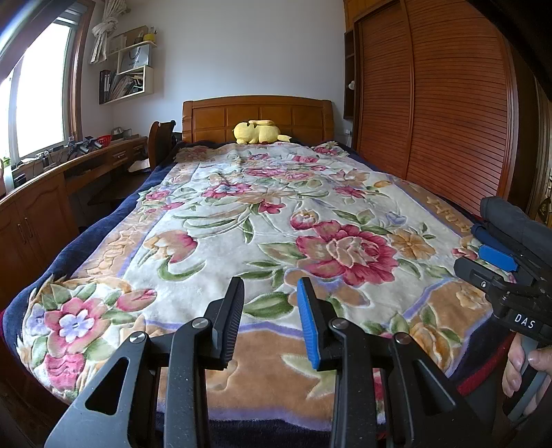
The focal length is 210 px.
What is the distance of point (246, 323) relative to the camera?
310 millimetres

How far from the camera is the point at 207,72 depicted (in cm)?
153.0

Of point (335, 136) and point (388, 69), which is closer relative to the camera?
point (388, 69)

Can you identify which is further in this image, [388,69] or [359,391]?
[388,69]

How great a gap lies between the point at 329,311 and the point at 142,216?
2.433ft

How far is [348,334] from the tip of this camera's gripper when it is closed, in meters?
0.066

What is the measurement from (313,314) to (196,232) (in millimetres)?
522

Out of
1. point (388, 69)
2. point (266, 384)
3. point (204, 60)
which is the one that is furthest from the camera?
point (204, 60)

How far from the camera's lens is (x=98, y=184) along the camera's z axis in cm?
114.2

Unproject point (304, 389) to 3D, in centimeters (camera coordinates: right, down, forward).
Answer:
(4.1, 19.1, 20.3)

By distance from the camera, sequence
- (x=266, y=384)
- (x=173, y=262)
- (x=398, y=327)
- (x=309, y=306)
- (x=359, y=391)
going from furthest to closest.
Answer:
(x=173, y=262), (x=398, y=327), (x=266, y=384), (x=309, y=306), (x=359, y=391)

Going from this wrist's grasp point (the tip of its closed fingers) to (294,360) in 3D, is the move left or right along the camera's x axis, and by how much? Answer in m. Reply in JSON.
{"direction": "right", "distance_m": 0.033}

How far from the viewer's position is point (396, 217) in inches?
25.97

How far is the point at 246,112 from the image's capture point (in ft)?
5.606

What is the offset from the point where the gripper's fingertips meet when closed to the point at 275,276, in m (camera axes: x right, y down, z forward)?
(0.009, 0.053, 0.286)

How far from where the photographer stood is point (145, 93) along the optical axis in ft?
4.663

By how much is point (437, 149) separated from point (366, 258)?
33.79 inches

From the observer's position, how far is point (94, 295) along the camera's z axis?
1.052 feet

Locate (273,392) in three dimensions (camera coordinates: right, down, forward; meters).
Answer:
(0.004, 0.193, 0.202)

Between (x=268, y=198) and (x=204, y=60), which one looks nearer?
(x=268, y=198)

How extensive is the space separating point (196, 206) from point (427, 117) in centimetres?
122.6

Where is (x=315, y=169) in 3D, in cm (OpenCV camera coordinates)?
(25.1, -34.4, 113.2)

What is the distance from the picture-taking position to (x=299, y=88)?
1715 mm

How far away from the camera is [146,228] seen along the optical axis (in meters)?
0.580

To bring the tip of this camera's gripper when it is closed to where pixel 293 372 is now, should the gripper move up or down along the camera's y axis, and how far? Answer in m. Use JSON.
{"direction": "down", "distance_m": 0.146}

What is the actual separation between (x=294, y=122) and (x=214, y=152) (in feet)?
2.666

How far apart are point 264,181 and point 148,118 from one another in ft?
5.368
